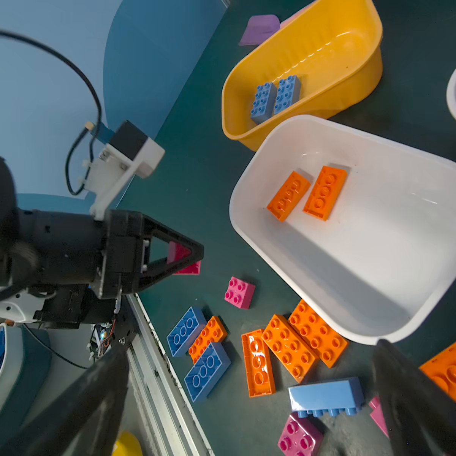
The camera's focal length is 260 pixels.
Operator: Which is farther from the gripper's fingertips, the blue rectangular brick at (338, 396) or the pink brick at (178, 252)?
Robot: The blue rectangular brick.
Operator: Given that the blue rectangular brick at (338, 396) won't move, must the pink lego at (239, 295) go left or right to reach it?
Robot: Right.
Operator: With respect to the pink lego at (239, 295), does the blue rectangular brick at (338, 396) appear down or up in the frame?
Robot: Down.
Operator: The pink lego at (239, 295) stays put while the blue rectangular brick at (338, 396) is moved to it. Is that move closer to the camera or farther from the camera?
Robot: Farther.
